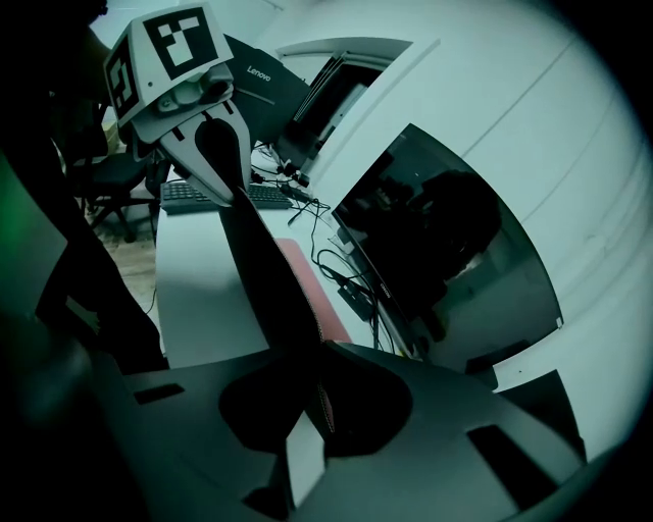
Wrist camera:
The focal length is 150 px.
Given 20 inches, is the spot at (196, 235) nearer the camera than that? yes
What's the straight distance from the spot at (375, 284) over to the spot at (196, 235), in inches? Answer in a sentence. The direct distance between the spot at (375, 284) and the spot at (196, 235) works out to 21.6 inches.
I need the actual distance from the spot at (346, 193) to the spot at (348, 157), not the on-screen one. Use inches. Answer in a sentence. The distance separating the spot at (346, 193) and the spot at (348, 157) is roughly 7.2 inches.
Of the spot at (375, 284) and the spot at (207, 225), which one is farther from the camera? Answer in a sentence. Comparing the spot at (207, 225) with the spot at (375, 284), the object at greater depth is the spot at (375, 284).
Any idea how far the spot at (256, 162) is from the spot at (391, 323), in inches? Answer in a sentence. From the spot at (256, 162) to the spot at (391, 323) it is 38.1 inches.
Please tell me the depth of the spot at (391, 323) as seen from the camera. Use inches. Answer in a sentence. The distance between the camera and the spot at (391, 323) comes out to 20.1 inches.
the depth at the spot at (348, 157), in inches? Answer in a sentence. The estimated depth of the spot at (348, 157) from the camera is 26.0 inches.
